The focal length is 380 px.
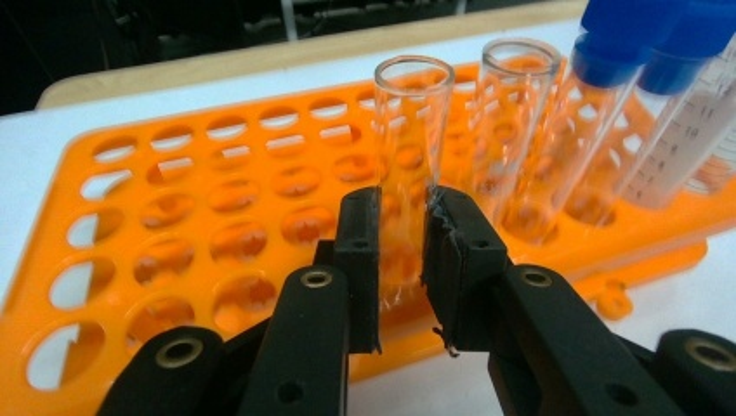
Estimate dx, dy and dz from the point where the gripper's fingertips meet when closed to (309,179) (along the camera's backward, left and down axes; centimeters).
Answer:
(-2.8, 3.1, -1.9)

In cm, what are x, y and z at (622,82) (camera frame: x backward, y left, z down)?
(-7.5, -5.1, -2.6)

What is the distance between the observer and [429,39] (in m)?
0.382

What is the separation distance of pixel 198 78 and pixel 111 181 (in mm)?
215

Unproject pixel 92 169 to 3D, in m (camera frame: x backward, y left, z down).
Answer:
(-0.146, 0.107, -0.016)

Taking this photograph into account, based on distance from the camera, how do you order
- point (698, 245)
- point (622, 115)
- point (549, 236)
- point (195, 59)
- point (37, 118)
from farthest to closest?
point (195, 59)
point (37, 118)
point (698, 245)
point (549, 236)
point (622, 115)

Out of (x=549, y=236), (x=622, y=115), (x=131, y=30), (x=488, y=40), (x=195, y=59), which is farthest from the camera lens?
(x=131, y=30)

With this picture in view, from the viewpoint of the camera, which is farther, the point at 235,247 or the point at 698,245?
the point at 698,245

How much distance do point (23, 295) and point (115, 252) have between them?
0.025 metres

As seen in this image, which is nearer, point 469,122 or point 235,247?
point 235,247

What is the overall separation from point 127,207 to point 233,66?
25.4 centimetres

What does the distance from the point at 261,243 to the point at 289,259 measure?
1.4cm

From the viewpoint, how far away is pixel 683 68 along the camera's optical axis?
3.28 inches

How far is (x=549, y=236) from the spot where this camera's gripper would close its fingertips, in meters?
0.049

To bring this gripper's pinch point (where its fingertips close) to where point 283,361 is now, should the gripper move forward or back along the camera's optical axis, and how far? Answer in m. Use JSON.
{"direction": "back", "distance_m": 0.063}

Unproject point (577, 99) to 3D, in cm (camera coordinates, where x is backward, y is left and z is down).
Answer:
(-8.2, -4.6, -2.4)

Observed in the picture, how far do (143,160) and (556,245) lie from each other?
0.508 ft

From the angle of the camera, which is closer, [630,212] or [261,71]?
[630,212]

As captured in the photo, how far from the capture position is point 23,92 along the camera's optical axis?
39.77 inches

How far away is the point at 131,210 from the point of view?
0.129m

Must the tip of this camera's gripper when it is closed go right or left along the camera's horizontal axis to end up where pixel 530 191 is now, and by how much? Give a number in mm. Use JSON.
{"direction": "right", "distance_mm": 37}

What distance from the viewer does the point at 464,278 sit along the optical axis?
6.9 cm

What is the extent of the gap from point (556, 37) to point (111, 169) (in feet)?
1.157

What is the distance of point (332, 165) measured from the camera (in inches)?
5.68

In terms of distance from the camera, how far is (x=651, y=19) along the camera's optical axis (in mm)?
64

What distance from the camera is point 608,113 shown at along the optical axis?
8.2 cm

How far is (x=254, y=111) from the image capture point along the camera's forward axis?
0.170 meters
